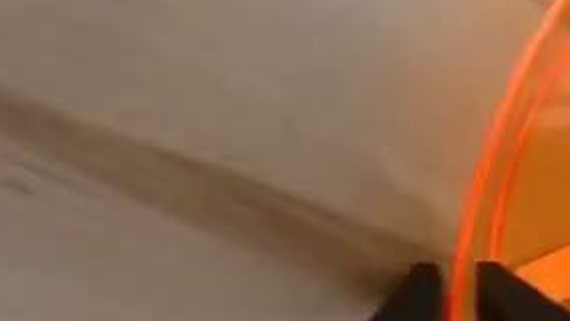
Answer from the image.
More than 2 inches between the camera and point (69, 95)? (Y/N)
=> Y
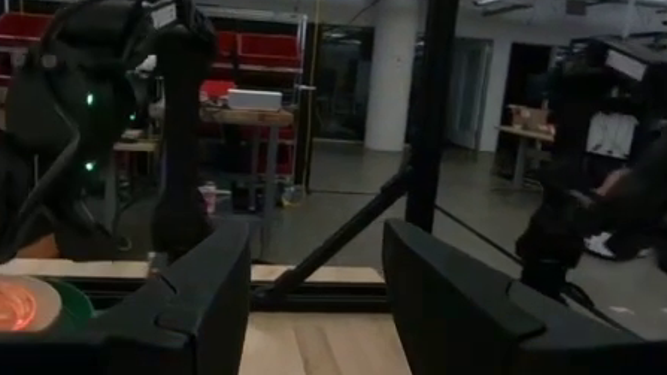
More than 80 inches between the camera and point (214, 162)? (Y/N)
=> Y
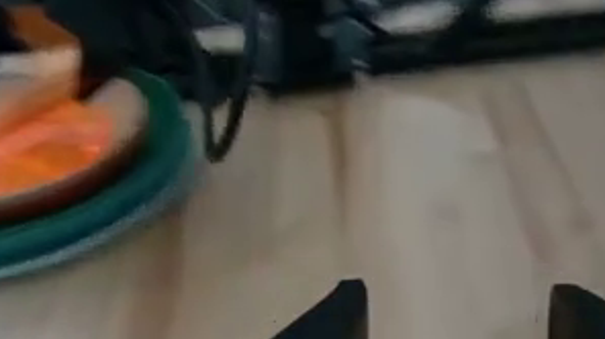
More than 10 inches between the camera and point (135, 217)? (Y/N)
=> Y
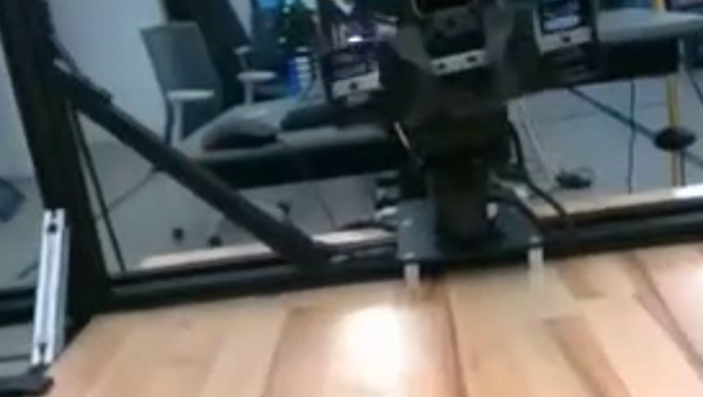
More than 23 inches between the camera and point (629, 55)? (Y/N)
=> Y
